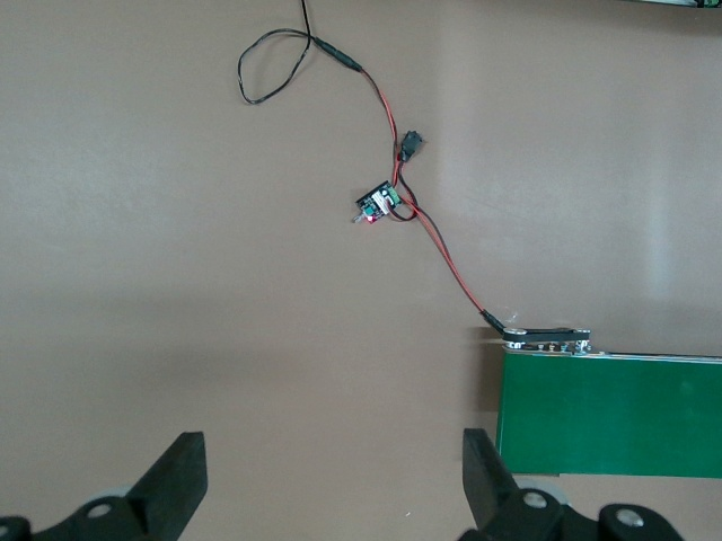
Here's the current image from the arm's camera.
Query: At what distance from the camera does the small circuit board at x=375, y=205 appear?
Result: Around 56.1cm.
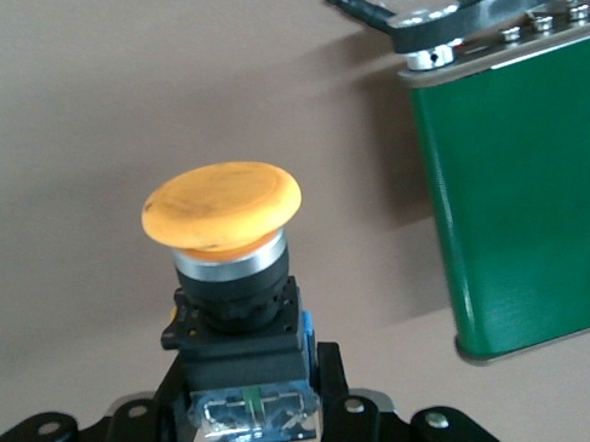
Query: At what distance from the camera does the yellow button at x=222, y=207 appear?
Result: Around 10.7cm.
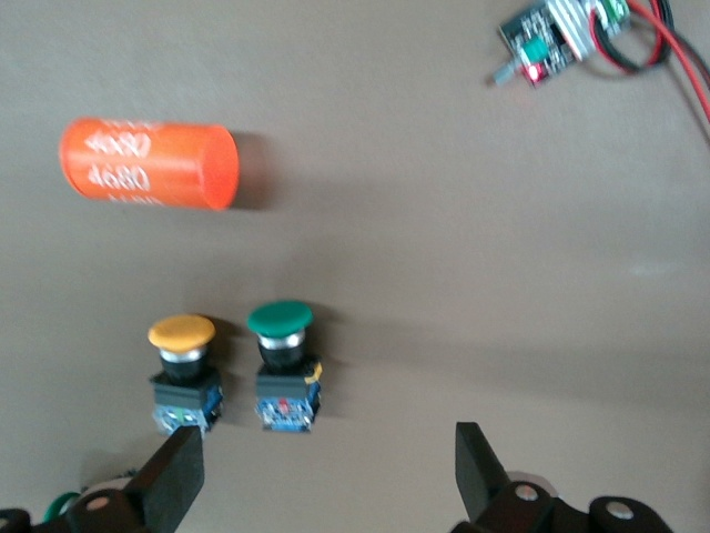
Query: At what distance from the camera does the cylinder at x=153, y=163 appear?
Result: Around 22.3cm.
